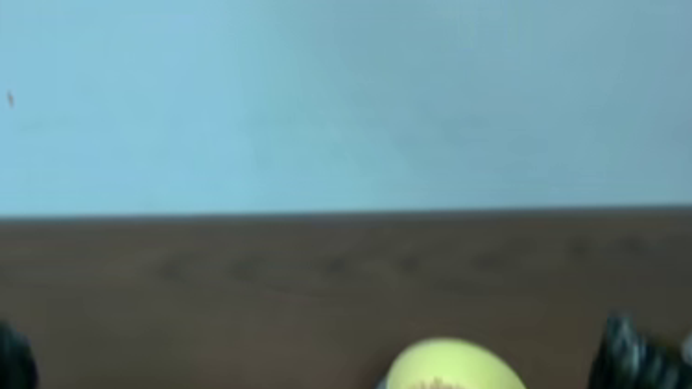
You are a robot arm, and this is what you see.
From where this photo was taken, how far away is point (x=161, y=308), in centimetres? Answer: roughly 63.9 centimetres
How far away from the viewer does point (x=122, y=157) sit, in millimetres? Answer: roughly 702 millimetres
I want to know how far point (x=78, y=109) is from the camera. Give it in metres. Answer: roughly 0.655 metres
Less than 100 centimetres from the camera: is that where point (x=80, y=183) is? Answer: yes
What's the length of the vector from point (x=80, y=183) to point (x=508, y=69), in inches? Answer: roughly 21.2 inches
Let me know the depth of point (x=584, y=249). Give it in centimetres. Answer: roughly 81.3 centimetres
